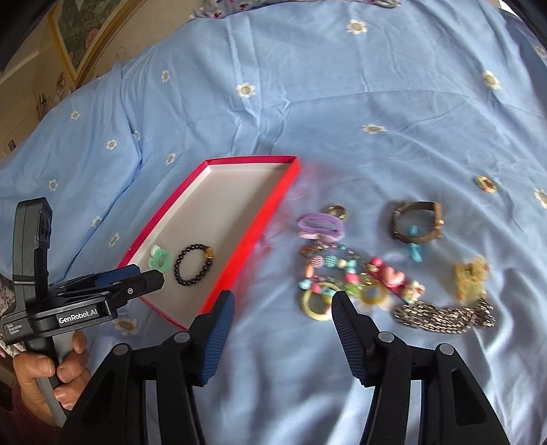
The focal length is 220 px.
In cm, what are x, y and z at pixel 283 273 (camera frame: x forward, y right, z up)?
(22.1, 1.0, -5.2)

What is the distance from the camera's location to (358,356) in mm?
67

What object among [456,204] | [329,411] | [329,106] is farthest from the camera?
[329,106]

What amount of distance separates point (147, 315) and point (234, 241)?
0.16m

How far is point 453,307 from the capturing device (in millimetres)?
129

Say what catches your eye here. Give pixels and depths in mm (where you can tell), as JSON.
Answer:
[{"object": "dark bead bracelet", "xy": [194, 265]}, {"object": "brown bracelet", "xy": [415, 219]}, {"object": "silver chain", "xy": [444, 316]}, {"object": "red-rimmed box lid", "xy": [257, 224], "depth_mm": 259}, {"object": "purple hair tie", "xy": [321, 225]}, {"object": "green hair tie", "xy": [158, 261]}]

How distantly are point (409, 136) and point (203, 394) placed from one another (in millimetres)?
446

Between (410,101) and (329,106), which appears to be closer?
(410,101)

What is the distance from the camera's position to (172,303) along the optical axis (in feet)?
0.80

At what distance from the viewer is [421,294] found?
15.1 centimetres

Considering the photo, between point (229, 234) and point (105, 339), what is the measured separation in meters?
0.23

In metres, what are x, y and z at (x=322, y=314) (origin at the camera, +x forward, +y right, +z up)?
(0.170, 0.041, -0.077)

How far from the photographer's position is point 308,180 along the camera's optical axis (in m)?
0.32

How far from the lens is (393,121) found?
338mm

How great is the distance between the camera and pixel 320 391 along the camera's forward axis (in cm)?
12.1

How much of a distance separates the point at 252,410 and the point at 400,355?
134 mm

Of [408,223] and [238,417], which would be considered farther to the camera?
[408,223]

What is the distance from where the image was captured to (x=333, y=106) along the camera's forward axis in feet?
1.37
